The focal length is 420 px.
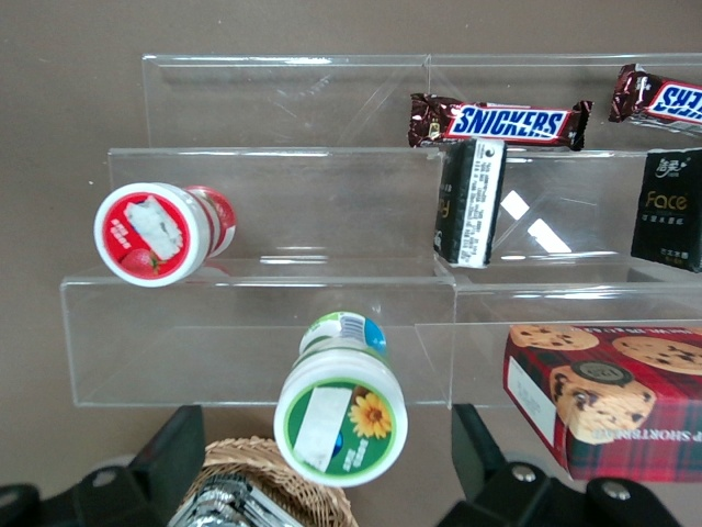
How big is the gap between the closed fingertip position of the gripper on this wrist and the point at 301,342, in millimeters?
92

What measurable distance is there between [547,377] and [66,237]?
0.41 m

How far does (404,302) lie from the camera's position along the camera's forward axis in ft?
0.84

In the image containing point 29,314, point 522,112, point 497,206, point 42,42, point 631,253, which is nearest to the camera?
point 497,206

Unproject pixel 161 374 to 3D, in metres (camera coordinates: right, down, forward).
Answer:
(-0.121, 0.069, 0.261)

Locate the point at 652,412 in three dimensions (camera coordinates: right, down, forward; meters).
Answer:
(0.121, 0.061, 0.171)

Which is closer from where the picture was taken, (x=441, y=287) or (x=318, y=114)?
(x=441, y=287)

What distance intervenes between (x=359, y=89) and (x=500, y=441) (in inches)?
14.44

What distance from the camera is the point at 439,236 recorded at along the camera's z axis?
27.5 cm

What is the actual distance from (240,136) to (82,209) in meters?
0.16

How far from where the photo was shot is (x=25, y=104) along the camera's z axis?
36.5cm

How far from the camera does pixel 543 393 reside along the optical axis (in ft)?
0.65

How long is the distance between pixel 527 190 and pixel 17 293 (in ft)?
1.57

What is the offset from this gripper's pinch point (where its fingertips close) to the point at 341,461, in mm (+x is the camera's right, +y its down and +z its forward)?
(4, 27, 17)

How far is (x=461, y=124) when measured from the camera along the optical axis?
1.076 ft

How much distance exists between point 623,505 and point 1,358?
0.51 metres

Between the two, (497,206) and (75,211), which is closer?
(497,206)

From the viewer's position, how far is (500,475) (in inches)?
3.76

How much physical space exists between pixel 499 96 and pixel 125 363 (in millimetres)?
359

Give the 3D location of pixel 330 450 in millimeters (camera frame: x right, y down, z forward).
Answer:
(-10, 76, 171)

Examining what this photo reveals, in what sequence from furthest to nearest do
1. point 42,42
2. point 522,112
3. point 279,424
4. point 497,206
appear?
point 42,42
point 522,112
point 497,206
point 279,424

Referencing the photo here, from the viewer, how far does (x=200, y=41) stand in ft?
1.18

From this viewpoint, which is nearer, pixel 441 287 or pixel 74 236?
pixel 441 287

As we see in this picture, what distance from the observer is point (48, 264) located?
389 mm

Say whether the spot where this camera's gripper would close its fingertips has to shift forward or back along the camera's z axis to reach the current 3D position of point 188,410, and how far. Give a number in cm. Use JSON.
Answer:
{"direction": "back", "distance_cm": 2.3}

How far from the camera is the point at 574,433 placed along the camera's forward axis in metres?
0.17

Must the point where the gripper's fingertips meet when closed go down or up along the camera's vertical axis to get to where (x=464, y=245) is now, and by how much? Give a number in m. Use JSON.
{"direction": "up", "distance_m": 0.064}
